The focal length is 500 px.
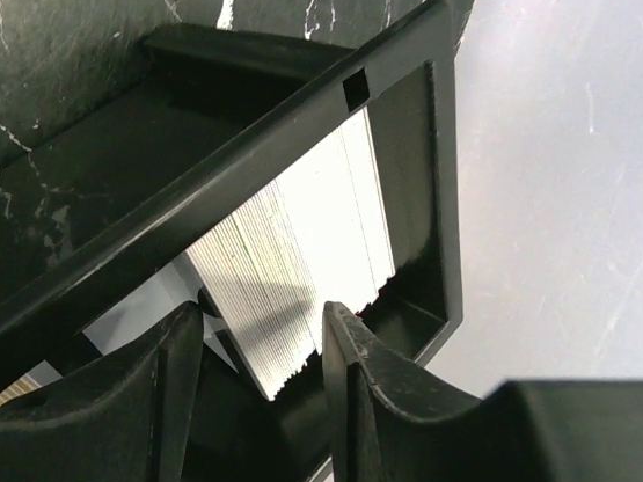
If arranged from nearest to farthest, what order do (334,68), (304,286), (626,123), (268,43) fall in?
(334,68)
(268,43)
(304,286)
(626,123)

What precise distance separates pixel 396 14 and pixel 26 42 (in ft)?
0.50

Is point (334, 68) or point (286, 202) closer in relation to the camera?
point (334, 68)

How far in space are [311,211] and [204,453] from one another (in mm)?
90

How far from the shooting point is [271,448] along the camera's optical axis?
0.16 m

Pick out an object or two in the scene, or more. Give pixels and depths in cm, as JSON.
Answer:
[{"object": "black tray", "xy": [396, 144], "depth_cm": 14.4}]

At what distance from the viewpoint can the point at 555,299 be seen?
0.28 meters

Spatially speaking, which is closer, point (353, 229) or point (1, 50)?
point (1, 50)

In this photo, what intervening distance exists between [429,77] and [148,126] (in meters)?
0.07

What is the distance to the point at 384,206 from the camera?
0.17 meters

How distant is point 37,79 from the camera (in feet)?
0.42

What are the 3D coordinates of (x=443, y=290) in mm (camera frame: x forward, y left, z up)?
(179, -42, -17)

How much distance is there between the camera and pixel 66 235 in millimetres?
102

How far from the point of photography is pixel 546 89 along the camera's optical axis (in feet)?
0.92

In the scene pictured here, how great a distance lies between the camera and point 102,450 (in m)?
0.06

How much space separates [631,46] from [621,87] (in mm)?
19

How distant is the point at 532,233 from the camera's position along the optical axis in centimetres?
28.4

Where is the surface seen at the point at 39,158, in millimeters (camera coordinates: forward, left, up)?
(129, 75, 22)
